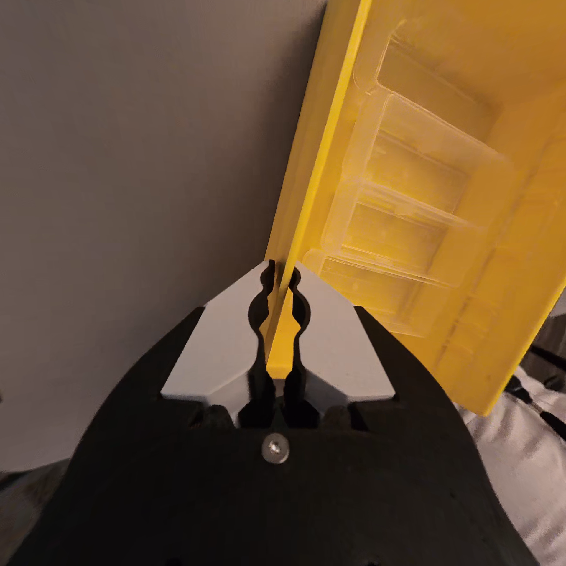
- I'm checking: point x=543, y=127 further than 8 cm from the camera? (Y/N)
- Y.
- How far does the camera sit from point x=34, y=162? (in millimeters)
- It's roughly 155 mm from the lens.
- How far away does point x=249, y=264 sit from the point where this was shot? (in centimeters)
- It's 21.4 cm away.
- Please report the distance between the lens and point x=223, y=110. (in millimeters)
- I'd estimate 172 mm.
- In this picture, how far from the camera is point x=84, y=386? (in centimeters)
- Looks like 21.0 cm.
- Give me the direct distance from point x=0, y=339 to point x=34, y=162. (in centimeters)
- Somewhere around 13.6 cm.
